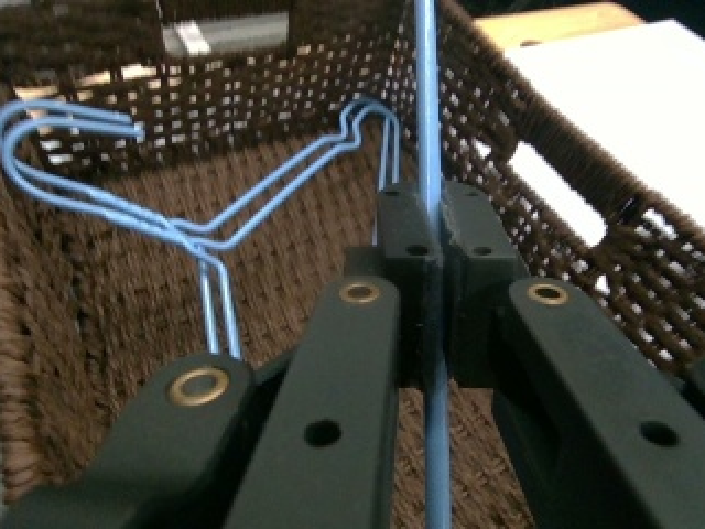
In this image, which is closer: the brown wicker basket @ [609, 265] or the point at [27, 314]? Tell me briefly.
Closer: the point at [27, 314]

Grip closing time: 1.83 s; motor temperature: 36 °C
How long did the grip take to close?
The grip took 1.83 s to close.

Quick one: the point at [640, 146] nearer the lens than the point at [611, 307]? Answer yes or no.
No.

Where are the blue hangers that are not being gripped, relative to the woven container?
They are inside the brown woven basket.

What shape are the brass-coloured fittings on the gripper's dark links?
They are round rings with a hole in the middle.

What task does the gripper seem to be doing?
Picking up a hanger

